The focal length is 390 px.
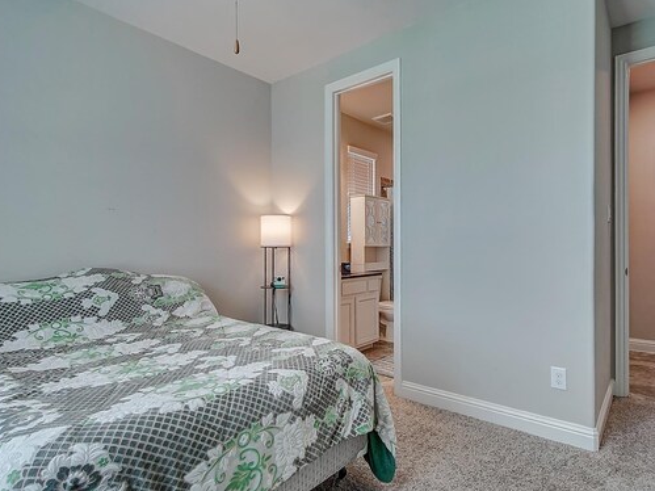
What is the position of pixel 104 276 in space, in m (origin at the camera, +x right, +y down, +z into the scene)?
(-1.29, 0.18, 2.32)

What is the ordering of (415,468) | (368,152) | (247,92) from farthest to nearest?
(368,152) > (247,92) > (415,468)

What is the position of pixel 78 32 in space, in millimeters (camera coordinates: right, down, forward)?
(-1535, -1320, 2419)

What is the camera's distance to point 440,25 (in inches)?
97.5

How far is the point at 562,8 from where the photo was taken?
1996 mm

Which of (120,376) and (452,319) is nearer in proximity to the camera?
(120,376)

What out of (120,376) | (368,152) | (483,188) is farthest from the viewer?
(368,152)

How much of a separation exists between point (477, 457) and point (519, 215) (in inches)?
50.6

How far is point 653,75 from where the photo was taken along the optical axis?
3.25 m

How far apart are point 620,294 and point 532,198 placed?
1.15 metres

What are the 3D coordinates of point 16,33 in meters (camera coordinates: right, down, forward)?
(-1.73, -1.19, 2.20)

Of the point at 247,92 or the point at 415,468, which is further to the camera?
the point at 247,92

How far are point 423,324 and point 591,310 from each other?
981mm

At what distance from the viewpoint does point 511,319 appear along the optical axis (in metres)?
2.22

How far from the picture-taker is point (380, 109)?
161 inches

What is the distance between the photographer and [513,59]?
2.18m

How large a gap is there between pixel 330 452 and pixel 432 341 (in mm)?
1232

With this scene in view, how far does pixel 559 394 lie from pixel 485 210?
1.07 meters

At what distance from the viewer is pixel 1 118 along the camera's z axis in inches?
84.7

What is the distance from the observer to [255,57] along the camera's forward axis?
10.1 ft

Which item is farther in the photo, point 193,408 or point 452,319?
point 452,319

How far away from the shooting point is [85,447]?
945mm

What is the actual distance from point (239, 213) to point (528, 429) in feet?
8.39
